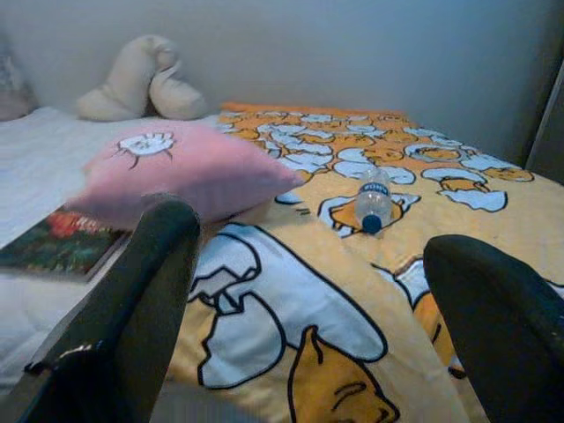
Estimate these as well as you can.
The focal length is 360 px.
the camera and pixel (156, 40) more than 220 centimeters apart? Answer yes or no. no
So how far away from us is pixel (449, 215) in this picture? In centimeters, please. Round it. 65 centimeters
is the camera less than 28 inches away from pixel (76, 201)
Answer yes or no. yes
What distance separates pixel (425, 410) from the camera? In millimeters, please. 425 millimeters
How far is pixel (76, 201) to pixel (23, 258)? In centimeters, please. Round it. 20 centimeters
